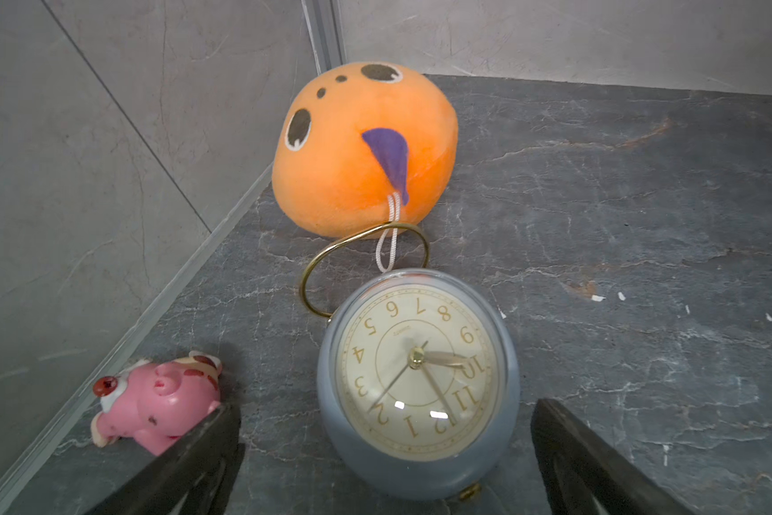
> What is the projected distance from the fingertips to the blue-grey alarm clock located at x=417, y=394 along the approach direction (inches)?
around 0.7 in
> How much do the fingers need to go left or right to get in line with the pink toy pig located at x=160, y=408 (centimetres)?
left by 10.3 cm
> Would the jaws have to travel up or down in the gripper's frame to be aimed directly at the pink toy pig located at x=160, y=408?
down
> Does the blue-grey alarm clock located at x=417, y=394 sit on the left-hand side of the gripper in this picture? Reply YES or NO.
NO
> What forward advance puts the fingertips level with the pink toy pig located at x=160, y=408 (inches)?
around 1.2 in
